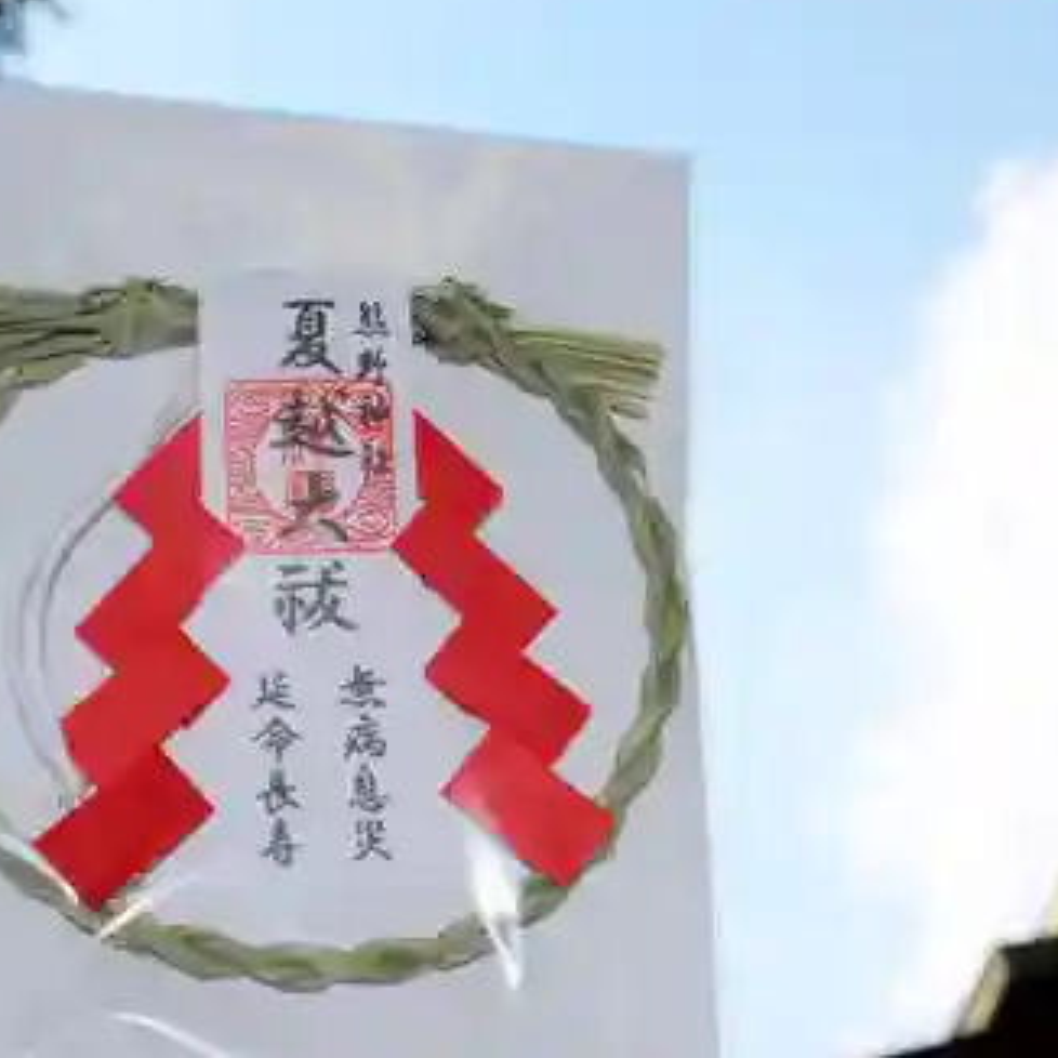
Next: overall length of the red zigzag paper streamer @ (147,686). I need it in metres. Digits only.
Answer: 0.105
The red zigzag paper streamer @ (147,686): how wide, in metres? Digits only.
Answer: 0.031
